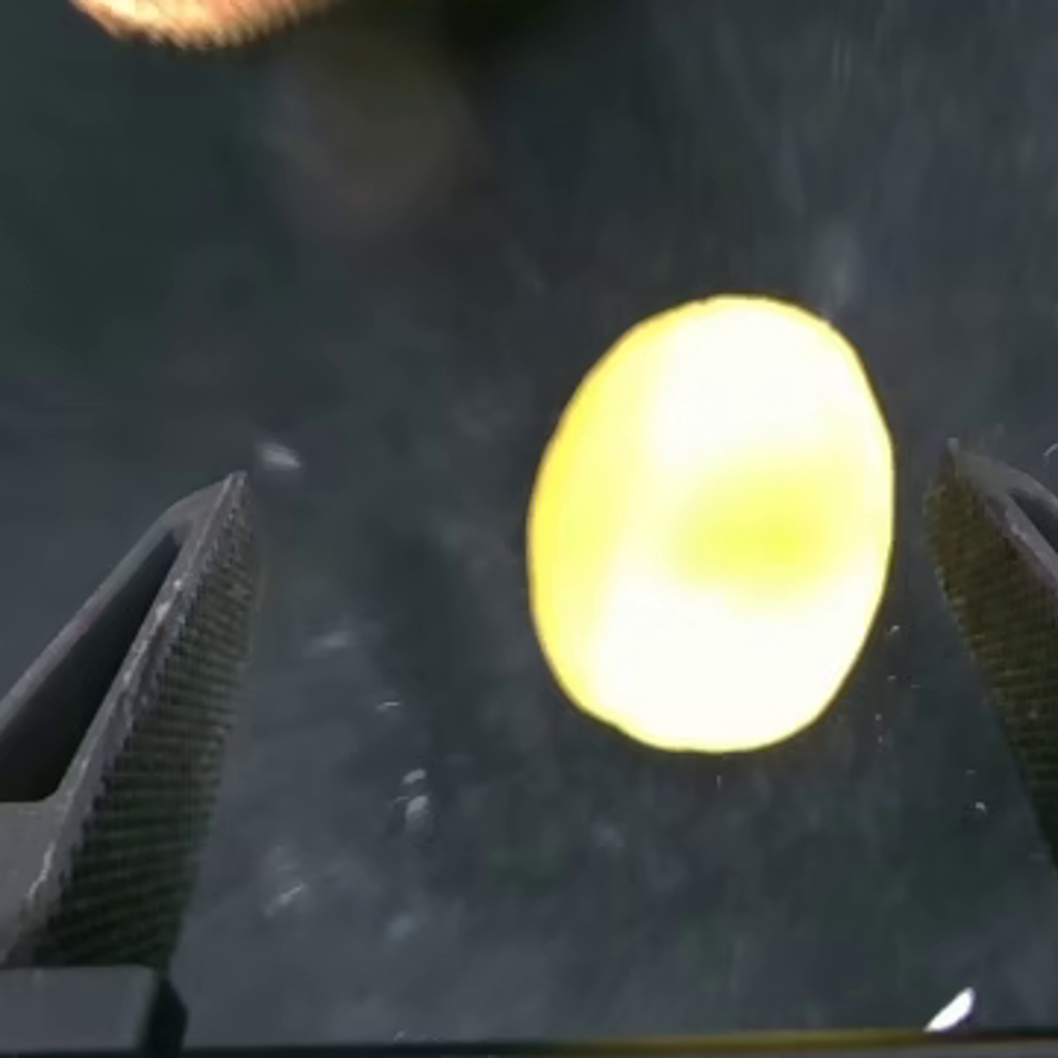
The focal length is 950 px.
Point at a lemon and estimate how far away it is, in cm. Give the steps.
Position in the image: (715, 480)
Endpoints: (711, 301), (711, 750)
Size in pixels = 750 − 301 = 449 px
Physical size ≈ 7.9 cm
Depth = focal length × physical size / size in pixels = 950 × 7.9 / 449 = 16.7 cm
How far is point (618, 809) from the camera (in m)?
0.205
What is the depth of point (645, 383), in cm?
15.7
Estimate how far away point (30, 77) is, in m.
0.166
